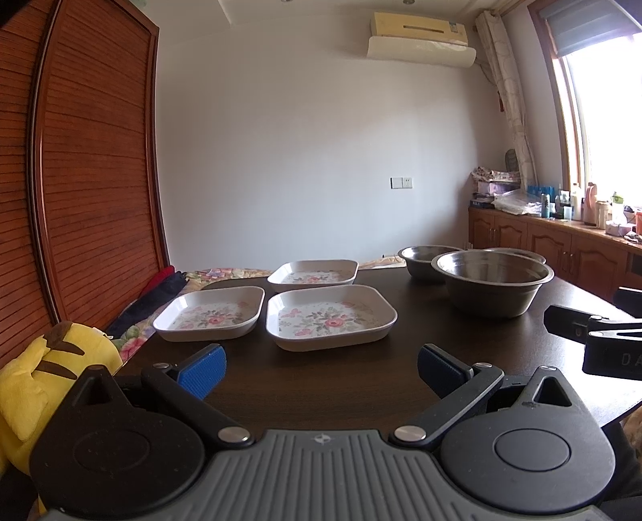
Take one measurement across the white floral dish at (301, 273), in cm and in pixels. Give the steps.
Physical size ≈ 16.7 cm
Opposite edges: (267, 279), (357, 268)
Apparent size = sqrt((357 - 267)^2 + (279 - 268)^2) = 91 px
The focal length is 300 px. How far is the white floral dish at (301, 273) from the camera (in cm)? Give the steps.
Depth = focal length * physical size / apparent size = 300 * 16.7 / 91 = 55.1 cm
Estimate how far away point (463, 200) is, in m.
2.193
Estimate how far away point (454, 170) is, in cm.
212.6
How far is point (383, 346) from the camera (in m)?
0.304
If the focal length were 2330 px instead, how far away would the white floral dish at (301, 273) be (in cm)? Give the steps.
Depth = focal length * physical size / apparent size = 2330 * 16.7 / 91 = 427.6 cm
